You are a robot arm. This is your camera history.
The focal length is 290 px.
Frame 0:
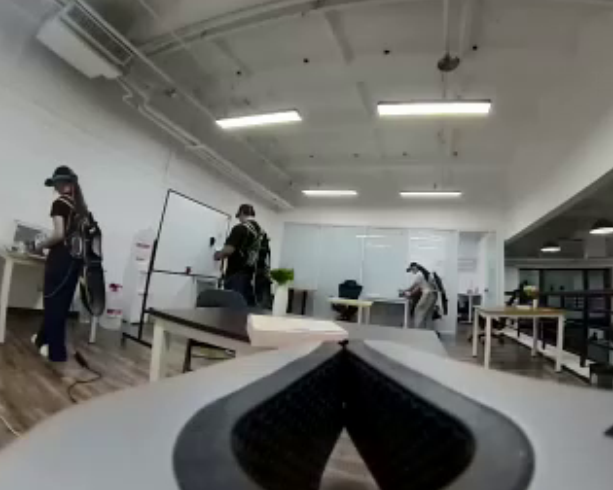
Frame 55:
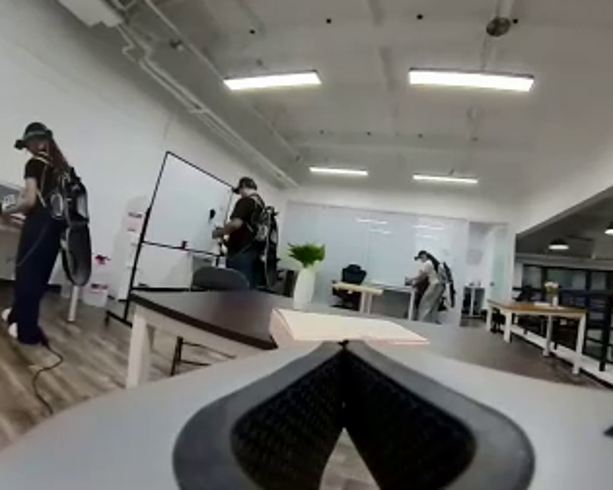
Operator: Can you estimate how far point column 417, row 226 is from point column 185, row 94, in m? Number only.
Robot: 4.90
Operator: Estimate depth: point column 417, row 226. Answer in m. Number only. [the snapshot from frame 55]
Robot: 5.87
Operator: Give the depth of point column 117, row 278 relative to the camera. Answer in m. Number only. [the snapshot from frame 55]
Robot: 3.61
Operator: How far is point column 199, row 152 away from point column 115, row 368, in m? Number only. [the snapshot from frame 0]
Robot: 3.70
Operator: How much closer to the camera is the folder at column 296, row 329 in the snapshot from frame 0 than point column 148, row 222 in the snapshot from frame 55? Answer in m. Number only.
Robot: 1.67
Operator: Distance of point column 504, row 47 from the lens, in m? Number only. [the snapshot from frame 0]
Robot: 2.42
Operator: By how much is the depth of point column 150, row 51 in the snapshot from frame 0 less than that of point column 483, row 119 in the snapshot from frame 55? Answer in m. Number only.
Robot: 0.92
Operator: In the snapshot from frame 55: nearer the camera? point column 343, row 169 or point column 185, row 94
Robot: point column 185, row 94
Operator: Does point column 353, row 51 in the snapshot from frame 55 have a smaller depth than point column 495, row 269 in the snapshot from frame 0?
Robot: yes
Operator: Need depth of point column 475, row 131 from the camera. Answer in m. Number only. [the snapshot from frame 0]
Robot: 4.34
